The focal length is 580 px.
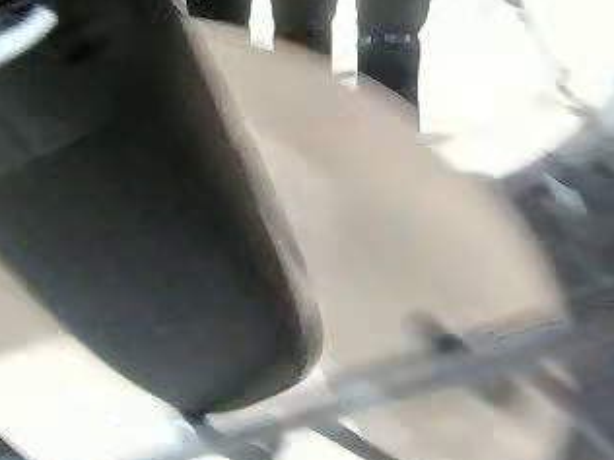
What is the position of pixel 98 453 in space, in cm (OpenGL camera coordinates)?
(-6.0, -6.4, -17.2)

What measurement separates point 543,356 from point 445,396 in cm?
3.2

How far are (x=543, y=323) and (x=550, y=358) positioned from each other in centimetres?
3.0

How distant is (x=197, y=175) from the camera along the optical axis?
0.223ft

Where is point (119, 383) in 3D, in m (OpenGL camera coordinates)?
(-0.052, -0.042, -0.164)

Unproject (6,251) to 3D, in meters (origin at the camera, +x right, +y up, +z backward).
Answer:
(-0.035, -0.003, -0.067)

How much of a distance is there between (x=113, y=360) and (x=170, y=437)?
3.28 inches

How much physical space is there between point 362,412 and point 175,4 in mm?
124

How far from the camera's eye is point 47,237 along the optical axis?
64 mm

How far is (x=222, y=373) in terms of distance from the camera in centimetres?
9.5

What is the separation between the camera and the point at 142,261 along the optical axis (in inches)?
2.72

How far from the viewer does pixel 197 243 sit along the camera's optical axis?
0.235 feet

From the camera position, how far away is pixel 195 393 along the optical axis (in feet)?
0.322

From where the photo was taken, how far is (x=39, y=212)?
2.38 inches

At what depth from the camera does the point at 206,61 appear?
0.414 ft

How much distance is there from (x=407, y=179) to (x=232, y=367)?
0.059 metres

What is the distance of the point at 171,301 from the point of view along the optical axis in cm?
7.6
